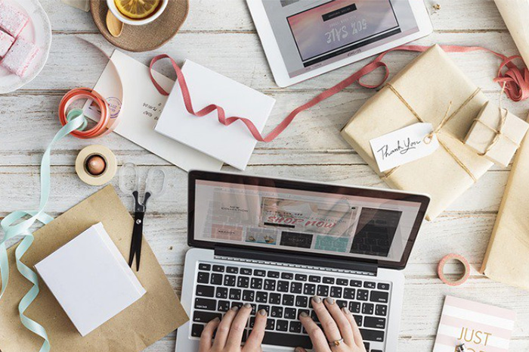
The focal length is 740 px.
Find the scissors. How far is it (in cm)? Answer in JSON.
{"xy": [138, 205], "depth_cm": 106.5}
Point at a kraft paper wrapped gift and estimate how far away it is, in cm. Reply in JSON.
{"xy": [425, 106], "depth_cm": 103.9}
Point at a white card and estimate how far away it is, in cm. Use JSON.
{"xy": [146, 112], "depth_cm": 106.6}
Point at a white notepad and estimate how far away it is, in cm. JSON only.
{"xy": [208, 125], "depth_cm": 105.6}
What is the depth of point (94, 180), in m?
1.06
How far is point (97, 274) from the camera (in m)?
1.03
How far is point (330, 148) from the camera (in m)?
1.08
